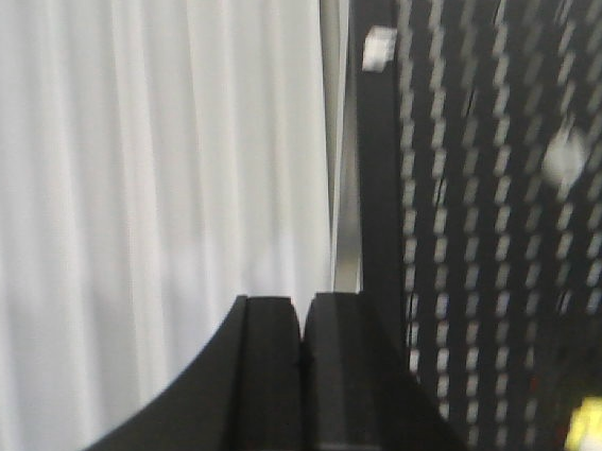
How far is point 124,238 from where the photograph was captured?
1.06 meters

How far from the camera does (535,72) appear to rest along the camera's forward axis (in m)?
0.27

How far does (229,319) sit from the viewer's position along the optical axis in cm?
10.1

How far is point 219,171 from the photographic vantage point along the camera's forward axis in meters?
1.03

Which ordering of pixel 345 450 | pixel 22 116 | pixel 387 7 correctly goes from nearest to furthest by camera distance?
pixel 345 450 → pixel 387 7 → pixel 22 116

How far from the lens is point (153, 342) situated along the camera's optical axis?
3.518 feet

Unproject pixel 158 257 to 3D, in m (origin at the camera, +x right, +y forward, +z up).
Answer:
(-0.276, 1.025, -0.062)

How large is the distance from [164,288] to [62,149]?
331 millimetres

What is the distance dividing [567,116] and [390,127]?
0.304 feet

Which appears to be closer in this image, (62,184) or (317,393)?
(317,393)

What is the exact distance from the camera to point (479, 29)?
0.27 meters

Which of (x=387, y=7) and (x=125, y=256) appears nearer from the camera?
(x=387, y=7)

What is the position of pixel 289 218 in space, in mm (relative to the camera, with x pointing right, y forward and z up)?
(-23, 1041, 15)

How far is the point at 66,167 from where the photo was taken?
3.305 ft

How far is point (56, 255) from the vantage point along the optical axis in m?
1.04

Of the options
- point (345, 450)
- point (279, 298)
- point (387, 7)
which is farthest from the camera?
point (387, 7)

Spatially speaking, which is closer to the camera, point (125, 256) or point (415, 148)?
point (415, 148)

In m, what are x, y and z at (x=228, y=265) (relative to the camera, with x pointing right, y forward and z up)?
(-0.146, 1.065, -0.081)

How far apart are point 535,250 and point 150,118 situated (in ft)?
2.81

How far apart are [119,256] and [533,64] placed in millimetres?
945

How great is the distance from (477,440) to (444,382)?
3.9cm

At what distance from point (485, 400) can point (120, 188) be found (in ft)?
2.90

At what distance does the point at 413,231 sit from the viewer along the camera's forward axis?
0.28 metres
